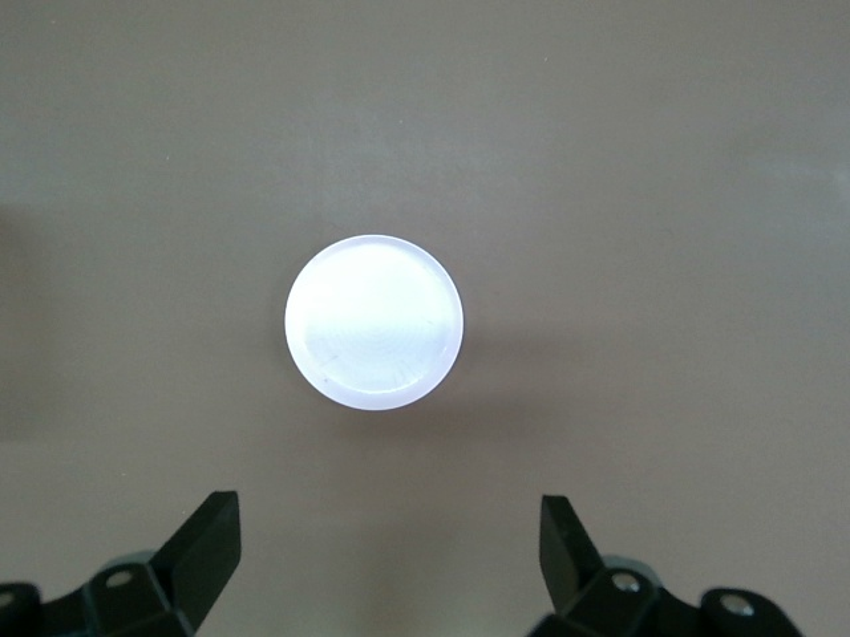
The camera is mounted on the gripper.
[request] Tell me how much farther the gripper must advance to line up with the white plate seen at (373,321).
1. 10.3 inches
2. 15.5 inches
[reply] 2. 15.5 inches
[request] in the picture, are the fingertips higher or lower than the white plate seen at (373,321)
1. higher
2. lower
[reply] 2. lower
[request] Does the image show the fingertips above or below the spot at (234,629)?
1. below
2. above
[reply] 2. above
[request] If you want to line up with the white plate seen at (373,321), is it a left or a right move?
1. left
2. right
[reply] 1. left
